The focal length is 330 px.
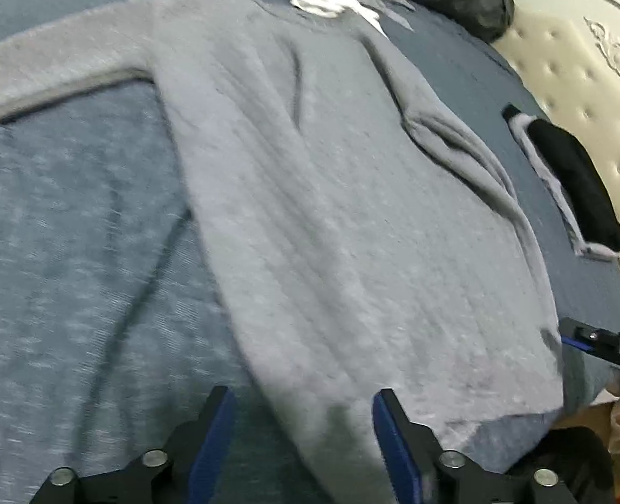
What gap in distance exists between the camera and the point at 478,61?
0.774m

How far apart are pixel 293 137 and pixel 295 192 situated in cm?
6.1

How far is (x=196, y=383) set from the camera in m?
0.165

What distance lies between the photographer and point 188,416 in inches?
6.08

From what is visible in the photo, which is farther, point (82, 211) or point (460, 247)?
point (460, 247)

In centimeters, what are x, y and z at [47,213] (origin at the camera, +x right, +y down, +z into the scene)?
(-17.3, -3.4, 17.4)

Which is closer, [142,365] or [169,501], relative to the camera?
[169,501]

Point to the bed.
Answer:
[5, 288]

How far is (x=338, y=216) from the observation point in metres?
0.260

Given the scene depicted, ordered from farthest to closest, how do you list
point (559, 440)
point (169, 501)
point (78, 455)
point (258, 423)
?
point (559, 440)
point (258, 423)
point (78, 455)
point (169, 501)

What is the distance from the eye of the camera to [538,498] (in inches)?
1.95

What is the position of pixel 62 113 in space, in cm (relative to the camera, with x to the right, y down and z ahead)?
(-20.0, -12.7, 20.7)

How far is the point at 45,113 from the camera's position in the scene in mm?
200

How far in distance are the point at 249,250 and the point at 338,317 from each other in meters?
0.072

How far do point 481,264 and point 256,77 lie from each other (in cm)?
29.7

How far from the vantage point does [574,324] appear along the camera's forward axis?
29.2cm

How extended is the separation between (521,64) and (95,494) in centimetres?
133.3

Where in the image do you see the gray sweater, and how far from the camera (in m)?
(327,217), 0.249 m

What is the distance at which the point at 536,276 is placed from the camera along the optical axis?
0.354m
